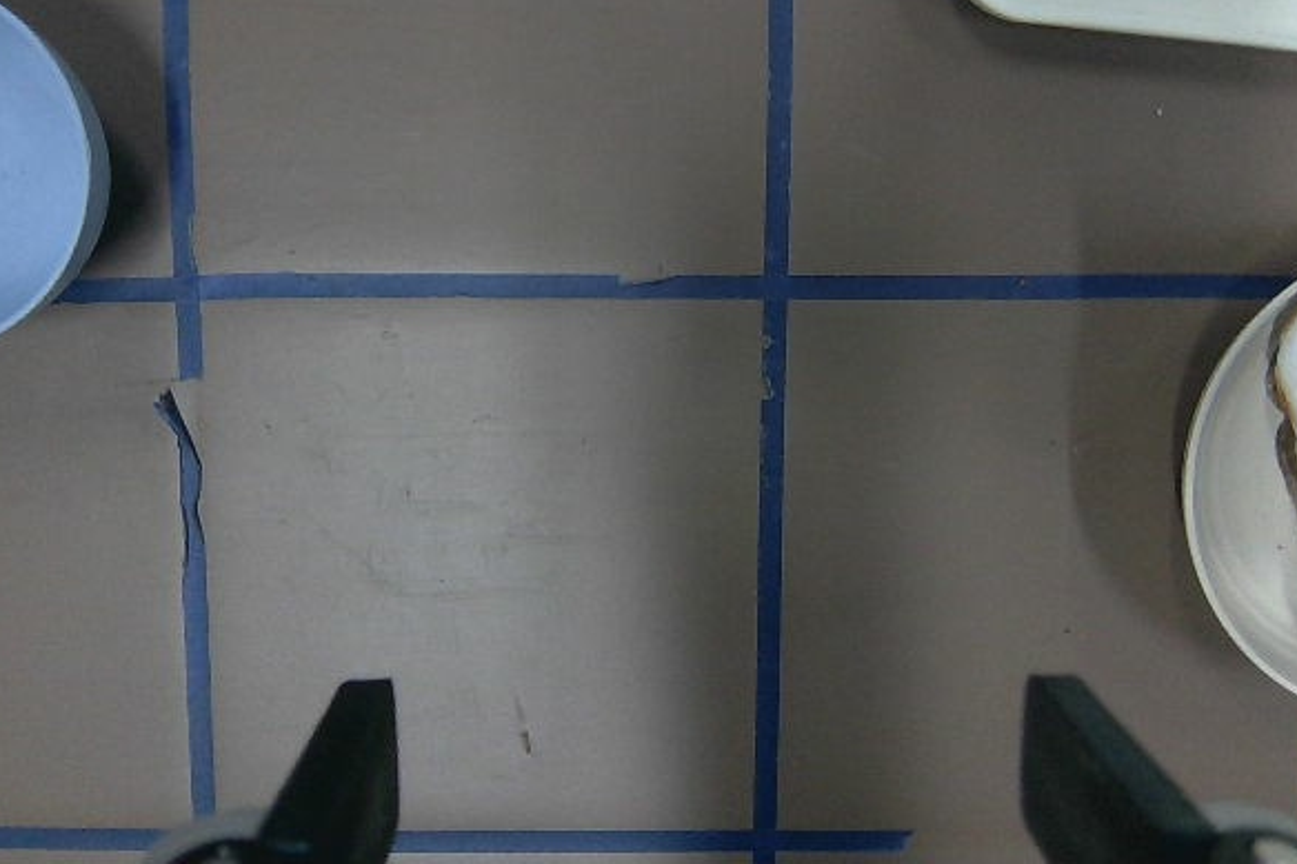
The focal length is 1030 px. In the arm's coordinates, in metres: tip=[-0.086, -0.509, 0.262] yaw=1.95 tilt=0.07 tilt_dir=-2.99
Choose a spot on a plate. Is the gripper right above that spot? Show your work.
Plate: at (1238, 485)
Spot straight below the gripper: (647, 445)
Offset right in the image ≈ 0.243 m
Offset up in the image ≈ -0.020 m
Image right, in the arm's axes = (cos(yaw), sin(yaw)) = (cos(1.95), sin(1.95)) = (-0.370, 0.929)
Image up, in the arm's axes = (-sin(yaw), cos(yaw)) = (-0.929, -0.370)
Move = offset right × image right + offset up × image up = 0.243 × (-0.370, 0.929) + (-0.020) × (-0.929, -0.370) = (-0.071, 0.233) m
Goal = tip + move = (-0.086, -0.509) + (-0.071, 0.233) = (-0.157, -0.276) m
Distance to move = √((-0.071)² + 0.233²) = 0.244 m
Lined up (within 0.02 m)? 0.244 ≥ 0.02, so no
